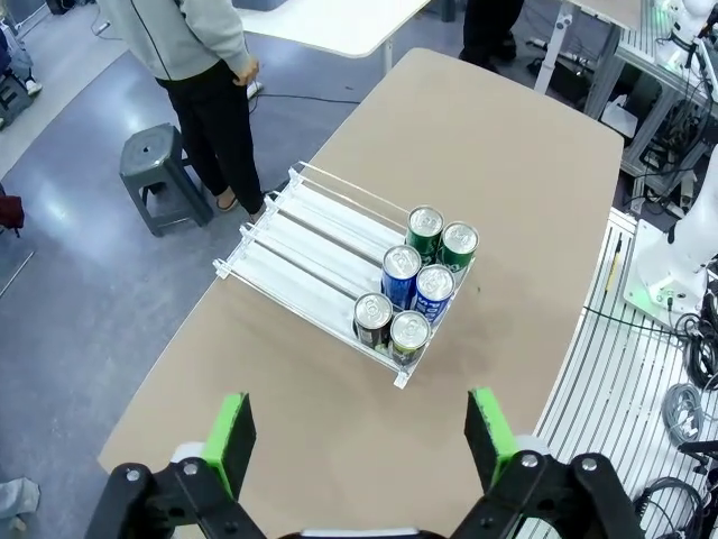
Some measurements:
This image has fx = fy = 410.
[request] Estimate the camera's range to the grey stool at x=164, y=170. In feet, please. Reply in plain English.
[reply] Roughly 4.8 ft from the viewpoint.
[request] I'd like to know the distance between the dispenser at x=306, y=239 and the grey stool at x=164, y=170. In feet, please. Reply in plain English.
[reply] Estimated: 3.6 ft.
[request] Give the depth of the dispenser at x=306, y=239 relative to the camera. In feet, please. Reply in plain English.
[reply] That's 2.3 ft.
